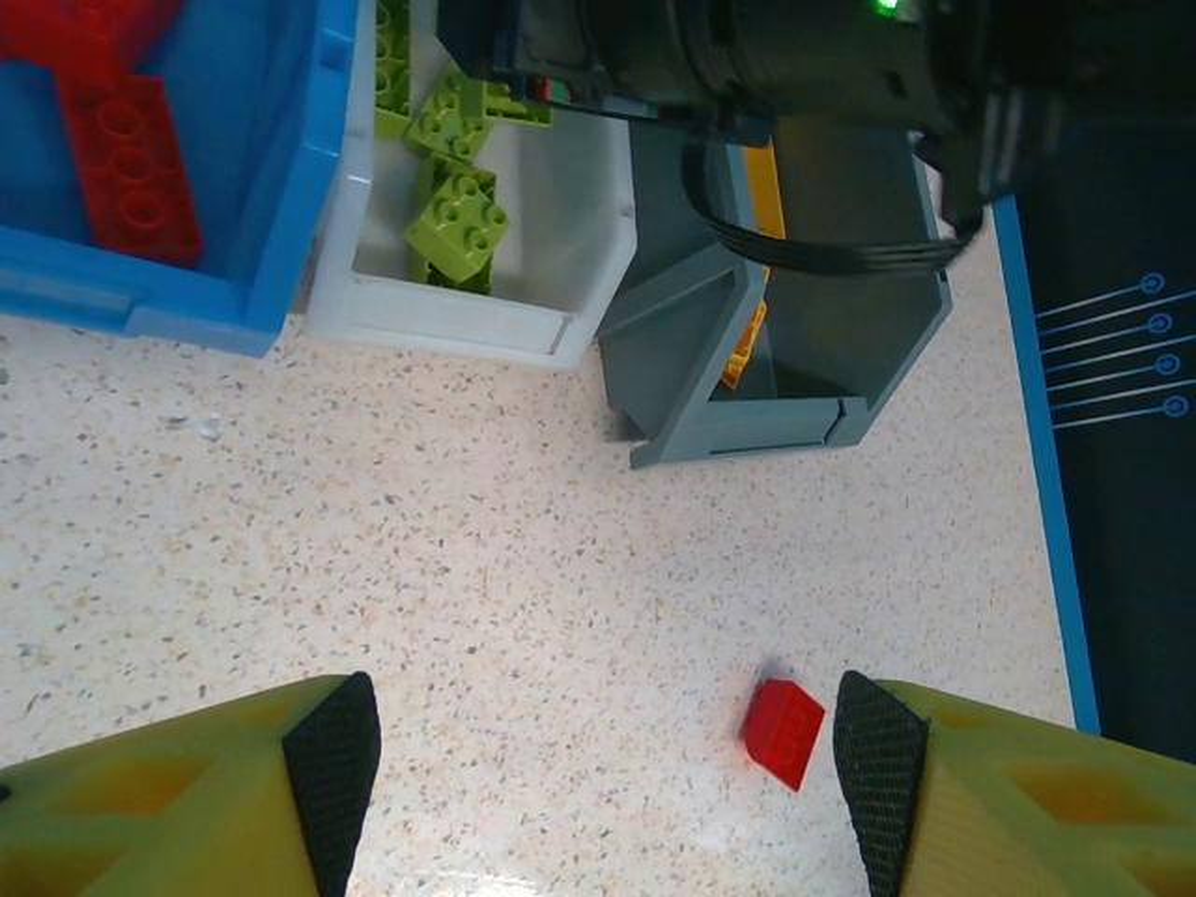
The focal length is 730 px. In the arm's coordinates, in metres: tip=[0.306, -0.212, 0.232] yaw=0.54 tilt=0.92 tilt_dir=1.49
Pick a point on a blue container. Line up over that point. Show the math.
Blue container: pixel (169, 299)
Spot straight below the gripper: (253, 650)
Error right in the image ≈ -0.045 m
Error up in the image ≈ 0.108 m
Image right, in the arm's axes = (cos(yaw), sin(yaw)) = (cos(0.54), sin(0.54)) = (0.858, 0.514)
Image up, in the arm's axes = (-sin(yaw), cos(yaw)) = (-0.514, 0.858)
Move = error right · image right + error up · image up = -0.045 · (0.858, 0.514) + 0.108 · (-0.514, 0.858) = (-0.094, 0.070) m
Goal = tip + move = (0.306, -0.212) + (-0.094, 0.070) = (0.212, -0.142) m
Length of the move = √((-0.094)² + 0.070²) = 0.117 m
Lined up already (within 0.02 m)? 0.117 ≥ 0.02, so no
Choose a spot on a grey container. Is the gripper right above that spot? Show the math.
Grey container: pixel (748, 402)
Spot straight below the gripper: (253, 650)
Error right in the image ≈ 0.199 m
Error up in the image ≈ 0.115 m
Image right, in the arm's axes = (cos(yaw), sin(yaw)) = (cos(0.54), sin(0.54)) = (0.858, 0.514)
Image up, in the arm's axes = (-sin(yaw), cos(yaw)) = (-0.514, 0.858)
Move = error right · image right + error up · image up = 0.199 · (0.858, 0.514) + 0.115 · (-0.514, 0.858) = (0.112, 0.201) m
Goal = tip + move = (0.306, -0.212) + (0.112, 0.201) = (0.418, -0.011) m
Length of the move = √(0.112² + 0.201²) = 0.230 m
Lined up (within 0.02 m)? 0.230 ≥ 0.02, so no
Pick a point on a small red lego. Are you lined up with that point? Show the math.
Small red lego: pixel (782, 731)
Spot straight below the gripper: (253, 650)
Error right in the image ≈ 0.257 m
Error up in the image ≈ -0.046 m
Image right, in the arm's axes = (cos(yaw), sin(yaw)) = (cos(0.54), sin(0.54)) = (0.858, 0.514)
Image up, in the arm's axes = (-sin(yaw), cos(yaw)) = (-0.514, 0.858)
Move = error right · image right + error up · image up = 0.257 · (0.858, 0.514) + (-0.046) · (-0.514, 0.858) = (0.244, 0.093) m
Goal = tip + move = (0.306, -0.212) + (0.244, 0.093) = (0.550, -0.119) m
Length of the move = √(0.244² + 0.093²) = 0.261 m
Lined up (within 0.02 m)? 0.261 ≥ 0.02, so no
